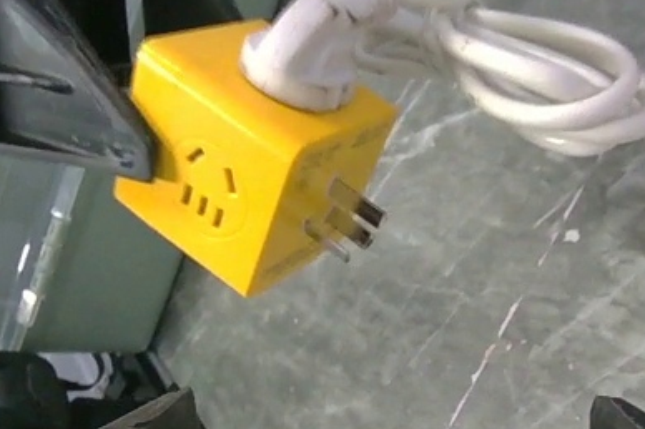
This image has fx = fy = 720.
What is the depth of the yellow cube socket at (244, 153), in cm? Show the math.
True size ≈ 8.7 cm
Edges: (133, 81), (373, 236)
Size in the image = √((373 − 133)² + (236 − 81)²) = 286 px
Depth = focal length × true size ÷ size in the image = 720 × 8.7 ÷ 286 = 21.9 cm
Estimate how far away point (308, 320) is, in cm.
46.4
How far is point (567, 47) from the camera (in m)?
0.213
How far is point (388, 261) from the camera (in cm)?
41.9
